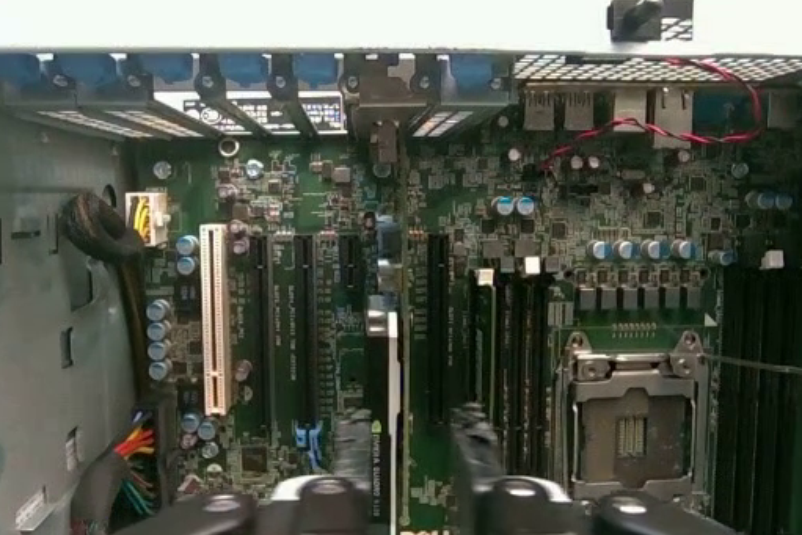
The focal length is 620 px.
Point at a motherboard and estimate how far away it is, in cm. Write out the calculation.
Pixel: (529, 270)
Edge pixels: (151, 370), (722, 335)
Span in the image = √((722 - 151)² + (370 - 335)²) = 572 px
True span ≈ 27.2 cm
Depth = focal length × true span / span in the image = 620 × 27.2 / 572 = 29.5 cm
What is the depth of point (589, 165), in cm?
27.8
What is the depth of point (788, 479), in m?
0.30
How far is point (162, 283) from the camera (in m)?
0.28
